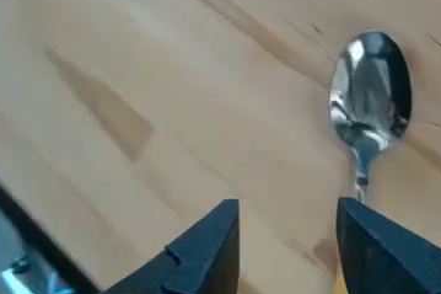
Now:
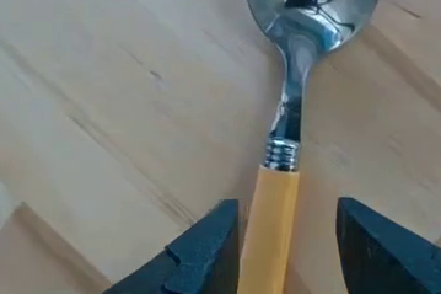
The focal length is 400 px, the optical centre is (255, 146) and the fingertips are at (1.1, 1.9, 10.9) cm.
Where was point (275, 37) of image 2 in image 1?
[350, 142]
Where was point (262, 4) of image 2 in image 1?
[340, 123]
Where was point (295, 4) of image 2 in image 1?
[359, 122]
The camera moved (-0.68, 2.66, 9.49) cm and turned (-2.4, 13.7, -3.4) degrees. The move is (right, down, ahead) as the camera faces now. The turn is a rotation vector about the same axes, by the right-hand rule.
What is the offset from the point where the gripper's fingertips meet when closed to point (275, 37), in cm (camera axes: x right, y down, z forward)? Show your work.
Same point in image 1: (350, 142)
Lens distortion: small
With the camera's turn undone = (350, 142) rotated by (2.4, -13.7, 3.4) degrees = (253, 128)
Disparity in y = 128 - 37 = 91 px
Pixels from centre = 128 - 146 = -18 px
Depth = (focal length * move down - pixels from centre * move ahead) / disparity = (400 * 2.66 - (-18) * 9.49) / 91 = (1064 - (-170.82)) / 91 = 1234.82 / 91 = 13.6 cm
Right of the camera = (x - centre x) * depth / focal length = (275 - 255) * 13.6 / 400 = 0.7 cm
Down from the camera = (y - centre y) * depth / focal length = (37 - 146) * 13.6 / 400 = -3.7 cm
From the fingertips = (right, down, depth) - fingertips = (0.7, -3.7, 13.6) - (1.1, 1.9, 10.9) = (-0.4, -5.6, 2.7) cm
Between the fingers? no
